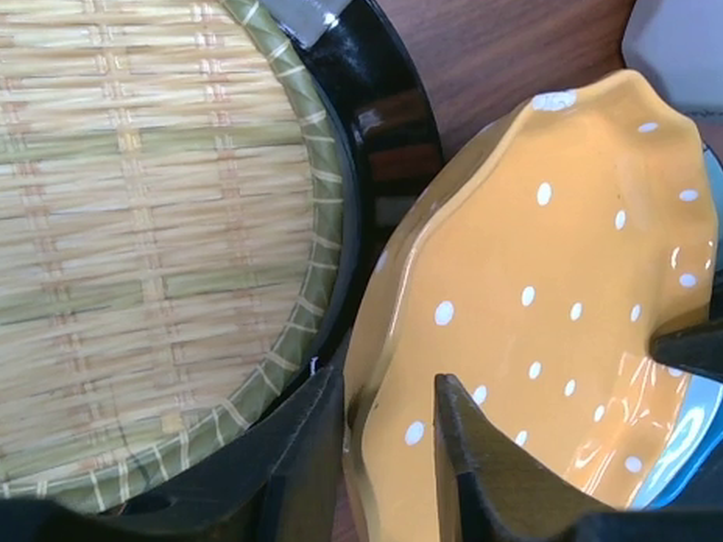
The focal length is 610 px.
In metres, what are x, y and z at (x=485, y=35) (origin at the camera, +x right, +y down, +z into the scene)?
(0.053, -0.101, 0.257)

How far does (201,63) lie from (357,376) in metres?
0.106

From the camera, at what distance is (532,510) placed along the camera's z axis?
0.219ft

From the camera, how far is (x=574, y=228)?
210 mm

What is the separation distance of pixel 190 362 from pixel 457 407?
11.7 cm

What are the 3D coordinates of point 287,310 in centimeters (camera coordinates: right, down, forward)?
(-2.5, 1.3, 20.9)

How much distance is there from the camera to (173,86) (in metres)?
0.186

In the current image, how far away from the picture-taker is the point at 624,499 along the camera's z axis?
25.8cm

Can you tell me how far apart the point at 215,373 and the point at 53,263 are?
2.30 inches

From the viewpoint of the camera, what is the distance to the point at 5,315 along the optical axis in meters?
0.184

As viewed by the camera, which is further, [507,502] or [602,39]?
[602,39]

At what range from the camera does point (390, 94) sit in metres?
0.222

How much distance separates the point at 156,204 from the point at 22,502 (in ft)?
0.549

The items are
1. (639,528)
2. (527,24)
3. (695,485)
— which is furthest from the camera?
(695,485)

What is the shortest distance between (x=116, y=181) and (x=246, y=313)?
0.057 meters

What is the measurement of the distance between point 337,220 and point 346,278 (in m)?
0.039

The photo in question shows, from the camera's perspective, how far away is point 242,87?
0.190 m

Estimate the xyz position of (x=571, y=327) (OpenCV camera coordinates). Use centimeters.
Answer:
(8.0, 2.2, 22.4)

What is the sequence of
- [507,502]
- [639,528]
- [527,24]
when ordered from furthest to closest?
[527,24] → [507,502] → [639,528]

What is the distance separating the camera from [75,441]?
0.634 ft

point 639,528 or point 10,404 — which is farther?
point 10,404

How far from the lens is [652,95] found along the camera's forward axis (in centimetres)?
18.9

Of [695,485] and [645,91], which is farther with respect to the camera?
[695,485]
